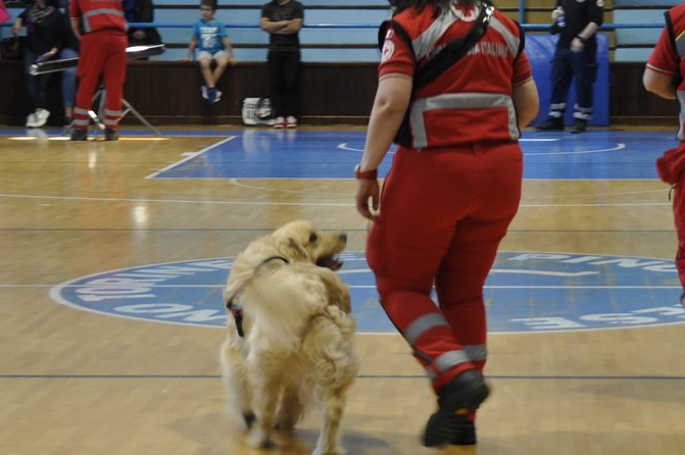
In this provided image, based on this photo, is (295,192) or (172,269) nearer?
(172,269)

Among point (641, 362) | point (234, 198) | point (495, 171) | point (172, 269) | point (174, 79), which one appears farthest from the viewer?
point (174, 79)

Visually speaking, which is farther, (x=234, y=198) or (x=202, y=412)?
(x=234, y=198)

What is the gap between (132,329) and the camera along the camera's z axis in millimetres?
7552

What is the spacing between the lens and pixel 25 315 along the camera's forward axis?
7.95 metres

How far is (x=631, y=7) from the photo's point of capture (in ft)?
73.2

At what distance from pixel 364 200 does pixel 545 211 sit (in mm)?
6210

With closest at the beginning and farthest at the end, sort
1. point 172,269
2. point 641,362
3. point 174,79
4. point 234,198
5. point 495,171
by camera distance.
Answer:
point 495,171
point 641,362
point 172,269
point 234,198
point 174,79

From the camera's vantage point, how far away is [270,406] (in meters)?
5.40

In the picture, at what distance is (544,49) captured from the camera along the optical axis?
19299 mm

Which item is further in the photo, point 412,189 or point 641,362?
point 641,362

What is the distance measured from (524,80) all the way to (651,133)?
1340 centimetres

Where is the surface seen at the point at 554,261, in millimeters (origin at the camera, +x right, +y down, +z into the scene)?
(1258, 203, 9264)

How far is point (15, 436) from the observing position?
5.72 m

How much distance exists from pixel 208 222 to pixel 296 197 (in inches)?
59.1

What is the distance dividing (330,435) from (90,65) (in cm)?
1250

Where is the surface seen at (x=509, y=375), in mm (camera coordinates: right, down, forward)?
(693, 617, 6491)

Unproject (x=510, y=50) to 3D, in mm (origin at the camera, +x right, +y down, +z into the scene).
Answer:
(579, -611, 5391)

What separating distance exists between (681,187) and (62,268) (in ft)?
14.5

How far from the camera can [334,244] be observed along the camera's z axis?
547cm

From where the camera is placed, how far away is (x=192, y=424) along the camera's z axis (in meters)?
5.81

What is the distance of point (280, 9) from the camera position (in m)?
19.1

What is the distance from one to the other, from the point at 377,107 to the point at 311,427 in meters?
1.30
